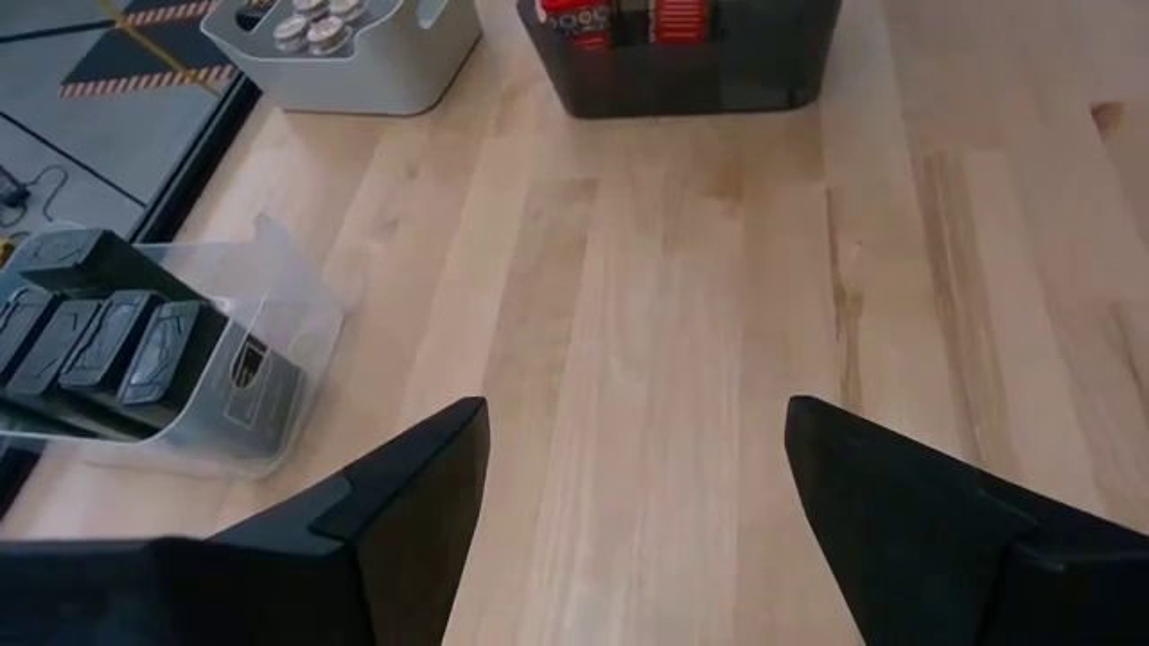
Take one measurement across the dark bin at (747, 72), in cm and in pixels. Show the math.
Physical span ≈ 17.7 cm
Opposite edges: (541, 59), (826, 59)
Span in pixels = 826 − 541 = 285 px
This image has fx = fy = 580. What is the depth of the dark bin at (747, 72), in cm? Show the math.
Distance = focal length × physical span / span in pixels = 580 × 17.7 / 285 = 36.0 cm
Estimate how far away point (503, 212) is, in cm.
39.1
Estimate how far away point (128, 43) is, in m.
2.737
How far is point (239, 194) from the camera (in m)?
0.473
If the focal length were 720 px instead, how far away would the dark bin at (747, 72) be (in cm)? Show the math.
Distance = focal length × physical span / span in pixels = 720 × 17.7 / 285 = 44.7 cm
